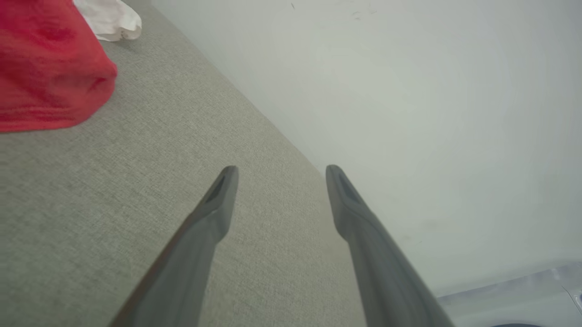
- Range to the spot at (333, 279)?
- 31.2 centimeters.
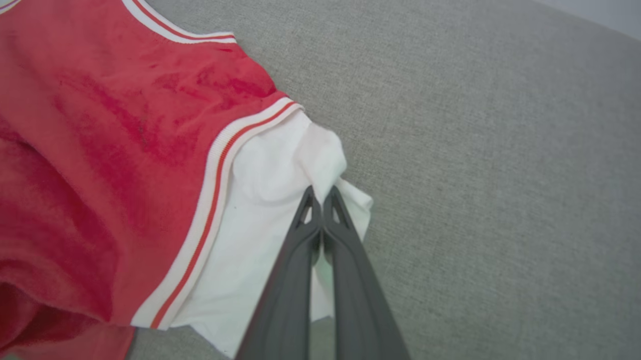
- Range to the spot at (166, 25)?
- 19.1 centimeters.
